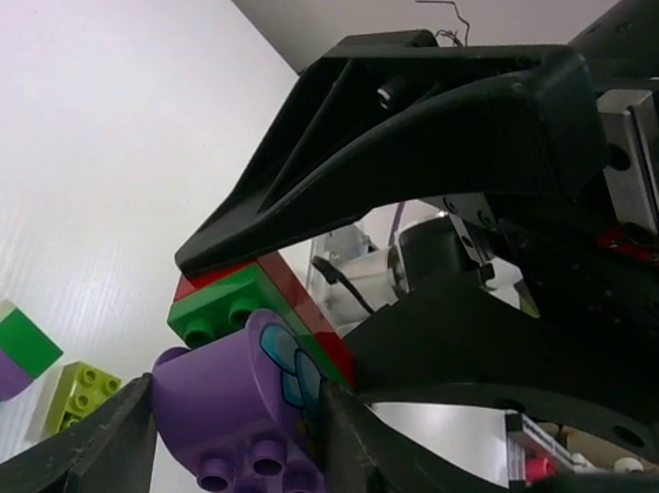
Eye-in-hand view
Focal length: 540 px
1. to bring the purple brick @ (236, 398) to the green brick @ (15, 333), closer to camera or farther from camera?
farther
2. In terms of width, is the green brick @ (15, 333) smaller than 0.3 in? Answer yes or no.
no
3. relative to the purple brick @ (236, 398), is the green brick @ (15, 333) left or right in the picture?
left
